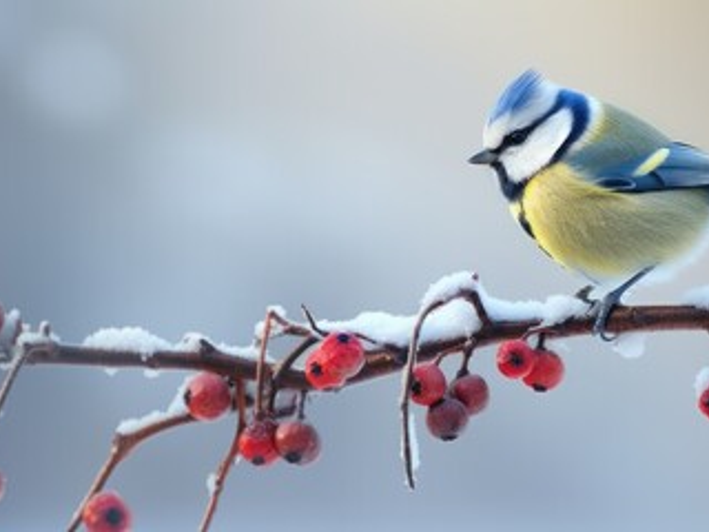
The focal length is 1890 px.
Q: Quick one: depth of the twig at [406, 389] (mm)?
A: 471 millimeters.
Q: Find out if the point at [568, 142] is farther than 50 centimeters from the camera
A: Yes.
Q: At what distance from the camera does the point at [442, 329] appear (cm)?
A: 52.3 centimeters.
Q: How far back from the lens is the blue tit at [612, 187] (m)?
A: 0.661 meters.
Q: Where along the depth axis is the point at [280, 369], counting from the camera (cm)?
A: 51.2 centimeters.
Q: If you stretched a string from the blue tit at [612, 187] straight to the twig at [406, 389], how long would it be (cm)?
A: 21.4 centimeters.
